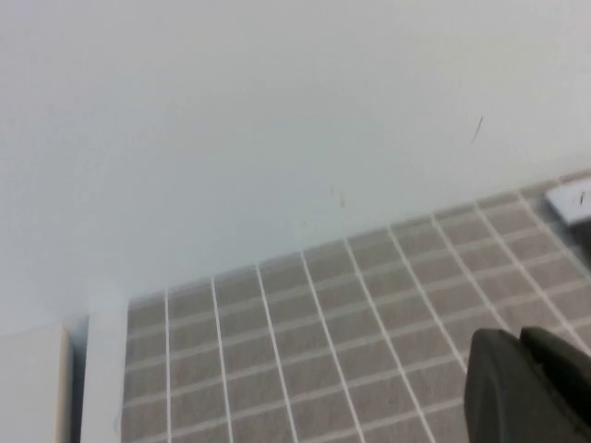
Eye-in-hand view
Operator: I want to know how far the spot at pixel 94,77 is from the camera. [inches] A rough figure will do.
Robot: 18
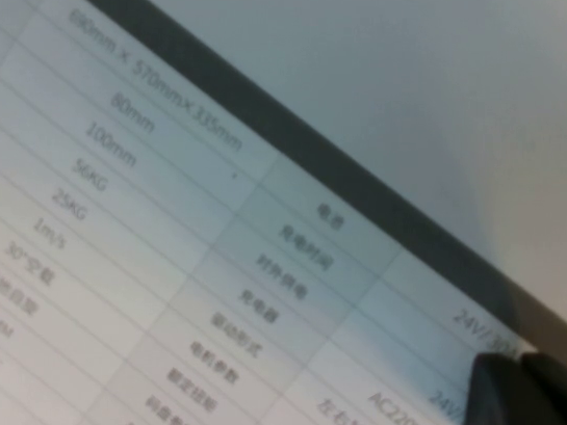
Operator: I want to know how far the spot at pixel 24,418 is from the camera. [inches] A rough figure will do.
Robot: 5
